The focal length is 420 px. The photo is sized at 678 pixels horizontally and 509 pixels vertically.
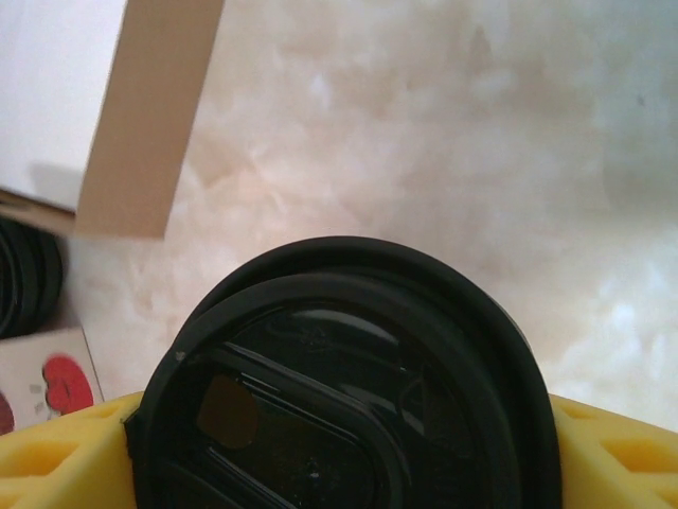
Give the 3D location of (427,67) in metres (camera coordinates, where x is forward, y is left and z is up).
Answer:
(0.189, -0.040, 0.087)

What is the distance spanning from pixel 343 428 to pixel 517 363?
33mm

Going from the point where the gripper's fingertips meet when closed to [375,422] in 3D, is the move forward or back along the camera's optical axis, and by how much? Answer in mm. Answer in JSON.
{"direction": "back", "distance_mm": 22}

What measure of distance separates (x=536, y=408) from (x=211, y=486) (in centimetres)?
6.1

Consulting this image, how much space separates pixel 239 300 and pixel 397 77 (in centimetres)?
15.5

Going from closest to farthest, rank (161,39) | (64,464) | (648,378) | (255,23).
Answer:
1. (64,464)
2. (648,378)
3. (161,39)
4. (255,23)

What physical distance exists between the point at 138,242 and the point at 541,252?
20.9cm

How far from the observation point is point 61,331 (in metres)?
0.253

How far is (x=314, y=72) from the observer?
20.5 centimetres

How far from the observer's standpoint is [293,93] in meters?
0.208

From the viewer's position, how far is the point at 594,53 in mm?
170

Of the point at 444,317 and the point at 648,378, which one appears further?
the point at 648,378

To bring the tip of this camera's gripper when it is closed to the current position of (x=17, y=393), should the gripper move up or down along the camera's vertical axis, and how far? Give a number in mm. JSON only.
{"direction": "down", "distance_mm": 30}

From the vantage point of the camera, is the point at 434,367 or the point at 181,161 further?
the point at 181,161

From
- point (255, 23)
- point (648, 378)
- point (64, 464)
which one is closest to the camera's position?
point (64, 464)

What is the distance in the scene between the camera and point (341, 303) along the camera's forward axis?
0.073 metres

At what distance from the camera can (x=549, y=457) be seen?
0.072m

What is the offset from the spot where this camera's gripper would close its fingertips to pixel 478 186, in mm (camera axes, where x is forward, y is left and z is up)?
(90, -61, 67)

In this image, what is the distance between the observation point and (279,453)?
0.077m

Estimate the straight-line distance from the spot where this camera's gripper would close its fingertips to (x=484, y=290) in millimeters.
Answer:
112

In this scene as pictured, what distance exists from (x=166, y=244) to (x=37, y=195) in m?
0.077

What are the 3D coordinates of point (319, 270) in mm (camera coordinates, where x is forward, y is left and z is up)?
(79, 4, -2)

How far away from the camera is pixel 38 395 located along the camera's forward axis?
21.0 centimetres

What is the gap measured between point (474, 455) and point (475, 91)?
161 millimetres

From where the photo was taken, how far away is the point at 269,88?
0.212 metres

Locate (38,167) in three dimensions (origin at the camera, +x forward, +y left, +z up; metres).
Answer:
(0.229, 0.167, 0.051)
